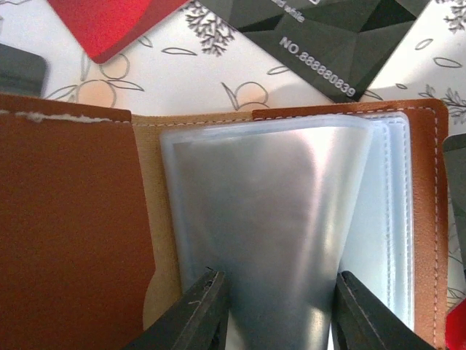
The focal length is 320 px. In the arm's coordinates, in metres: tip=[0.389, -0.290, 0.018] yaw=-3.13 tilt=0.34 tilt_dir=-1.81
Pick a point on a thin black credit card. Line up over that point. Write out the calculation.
Thin black credit card: pixel (4, 69)
Where the gripper would land: (280, 288)
Offset right in the picture ≈ -0.079 m
Offset up in the picture ≈ 0.066 m
Picture right, in the arm's axes = (cos(yaw), sin(yaw)) = (cos(-3.13), sin(-3.13)) = (-1.000, -0.012)
Picture up, in the arm's axes = (-sin(yaw), cos(yaw)) = (0.012, -1.000)
Move = offset right × picture right + offset up × picture up = -0.079 × (-1.000, -0.012) + 0.066 × (0.012, -1.000) = (0.080, -0.065) m
Target = tip + move = (0.389, -0.290) + (0.080, -0.065) = (0.469, -0.355) m
Distance to move = √(0.080² + (-0.065)²) = 0.103 m
Lined up to begin with (within 0.02 m)? 0.103 ≥ 0.02, so no
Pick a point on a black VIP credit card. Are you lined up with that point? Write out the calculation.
Black VIP credit card: pixel (331, 38)
Where the gripper would land: (280, 288)
Offset right in the picture ≈ 0.017 m
Offset up in the picture ≈ 0.075 m
Picture right, in the arm's axes = (cos(yaw), sin(yaw)) = (cos(-3.13), sin(-3.13)) = (-1.000, -0.012)
Picture up, in the arm's axes = (-sin(yaw), cos(yaw)) = (0.012, -1.000)
Move = offset right × picture right + offset up × picture up = 0.017 × (-1.000, -0.012) + 0.075 × (0.012, -1.000) = (-0.016, -0.075) m
Target = tip + move = (0.389, -0.290) + (-0.016, -0.075) = (0.373, -0.365) m
Distance to move = √((-0.016)² + (-0.075)²) = 0.077 m
Lined up (within 0.02 m)? 0.077 ≥ 0.02, so no
